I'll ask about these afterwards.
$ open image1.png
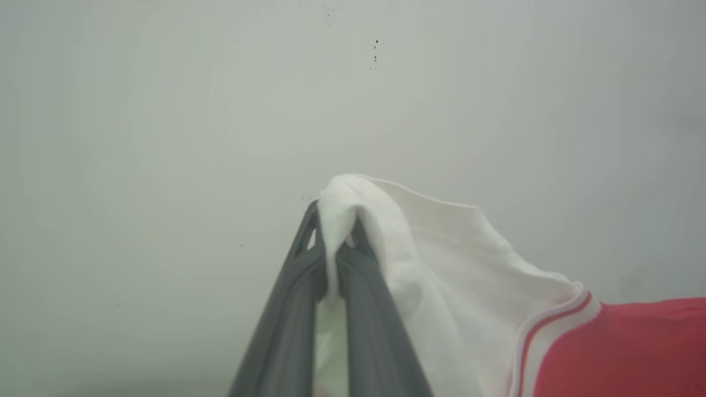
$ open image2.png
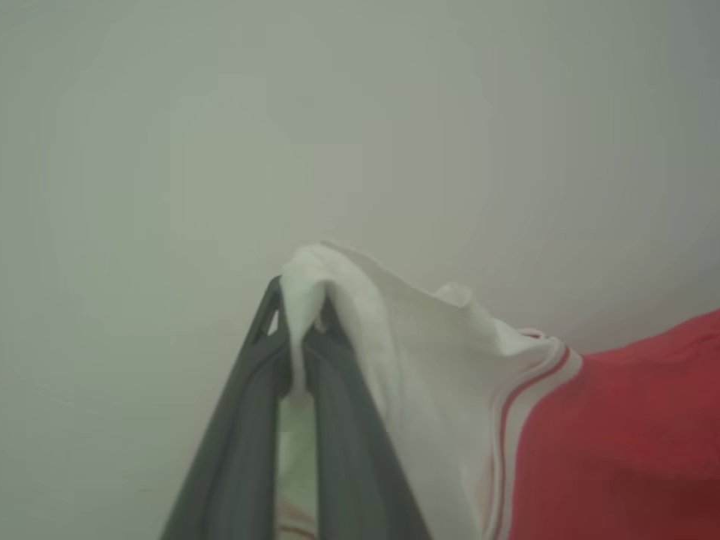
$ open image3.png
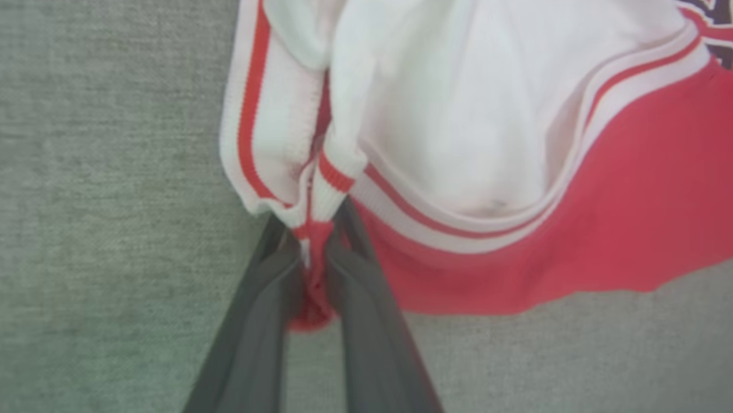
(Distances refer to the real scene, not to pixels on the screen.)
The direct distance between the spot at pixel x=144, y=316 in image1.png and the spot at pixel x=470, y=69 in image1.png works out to 29.5 inches.
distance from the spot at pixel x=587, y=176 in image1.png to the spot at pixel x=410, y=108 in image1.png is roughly 15.8 inches
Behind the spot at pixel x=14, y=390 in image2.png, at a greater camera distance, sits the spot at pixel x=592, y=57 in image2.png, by 3.6 inches.
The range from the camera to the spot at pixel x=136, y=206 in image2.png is 9.4 inches.
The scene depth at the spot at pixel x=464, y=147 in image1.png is 22.5 inches.
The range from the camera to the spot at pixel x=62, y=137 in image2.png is 8.8 inches.
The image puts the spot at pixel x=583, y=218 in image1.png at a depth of 24.8 inches.
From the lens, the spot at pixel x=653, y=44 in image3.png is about 5.0 inches away.
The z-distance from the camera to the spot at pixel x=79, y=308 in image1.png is 20.5 inches.
